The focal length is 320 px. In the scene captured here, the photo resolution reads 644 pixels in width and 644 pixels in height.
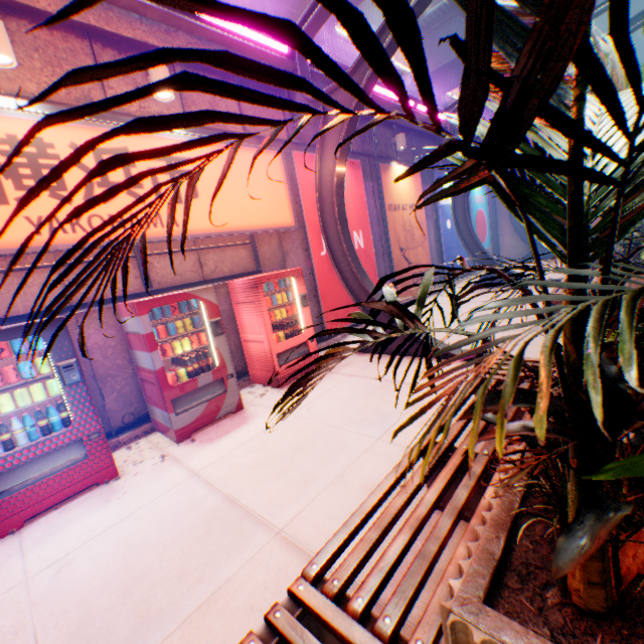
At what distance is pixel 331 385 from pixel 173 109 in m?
5.41

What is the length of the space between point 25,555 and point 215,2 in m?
4.42

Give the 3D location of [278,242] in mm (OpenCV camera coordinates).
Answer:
(-969, -1771, 7129)

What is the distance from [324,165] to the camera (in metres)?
6.36

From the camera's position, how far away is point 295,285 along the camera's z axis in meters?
6.13

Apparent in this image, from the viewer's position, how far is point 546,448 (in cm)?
104

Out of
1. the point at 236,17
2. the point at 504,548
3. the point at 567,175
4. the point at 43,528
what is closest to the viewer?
the point at 236,17

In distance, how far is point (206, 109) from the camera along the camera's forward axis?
589cm

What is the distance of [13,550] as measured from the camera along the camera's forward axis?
9.99 feet

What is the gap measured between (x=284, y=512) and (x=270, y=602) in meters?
0.76

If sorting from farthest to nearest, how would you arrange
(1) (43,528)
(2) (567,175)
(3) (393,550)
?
1. (1) (43,528)
2. (3) (393,550)
3. (2) (567,175)

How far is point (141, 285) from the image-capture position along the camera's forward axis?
5.13m

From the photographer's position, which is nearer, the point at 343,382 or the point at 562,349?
the point at 562,349

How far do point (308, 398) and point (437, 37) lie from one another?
26806mm

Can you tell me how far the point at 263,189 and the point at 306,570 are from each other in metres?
6.34

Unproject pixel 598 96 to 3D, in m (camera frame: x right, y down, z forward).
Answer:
(0.54, -0.44, 0.63)

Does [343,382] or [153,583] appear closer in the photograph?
[153,583]

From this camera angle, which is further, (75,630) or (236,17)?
(75,630)

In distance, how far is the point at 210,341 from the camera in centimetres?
500

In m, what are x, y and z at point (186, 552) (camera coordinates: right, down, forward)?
(-1.11, 1.90, 2.65)

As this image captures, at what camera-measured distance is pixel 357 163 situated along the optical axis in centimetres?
895

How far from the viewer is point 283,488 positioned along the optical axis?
319 centimetres

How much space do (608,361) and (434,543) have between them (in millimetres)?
1231
